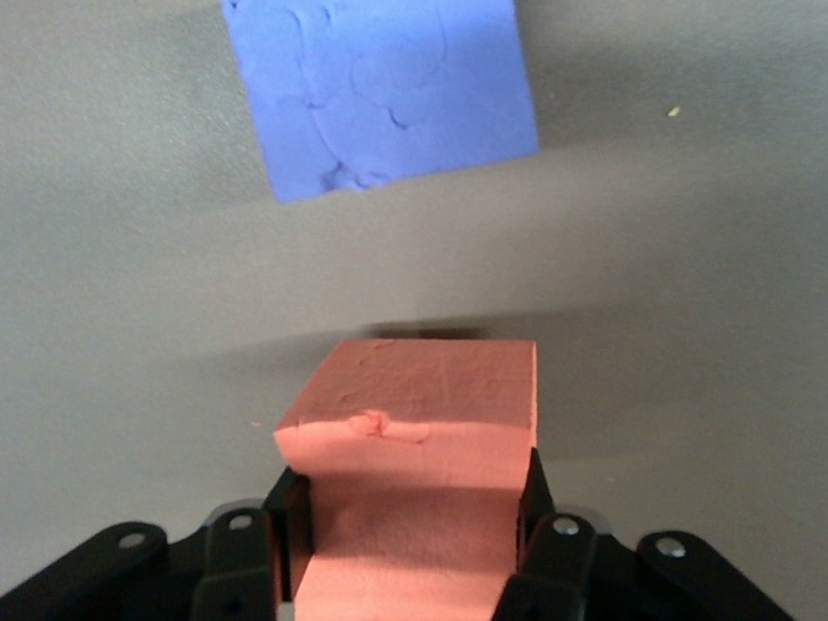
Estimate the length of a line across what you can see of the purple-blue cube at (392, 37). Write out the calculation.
Real span ≈ 5.8 cm
Endpoints: (239, 64), (515, 16)
Apparent span = √((515 − 239)² + (64 − 16)²) = 280 px
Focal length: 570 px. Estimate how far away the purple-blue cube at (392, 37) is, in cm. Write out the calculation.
Depth = focal length × real span ÷ apparent span = 570 × 5.8 ÷ 280 = 11.8 cm
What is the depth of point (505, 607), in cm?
8.5
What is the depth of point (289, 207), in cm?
18.9
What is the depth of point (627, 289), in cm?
19.6
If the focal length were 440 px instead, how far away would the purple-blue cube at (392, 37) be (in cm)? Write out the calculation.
Depth = focal length × real span ÷ apparent span = 440 × 5.8 ÷ 280 = 9.1 cm
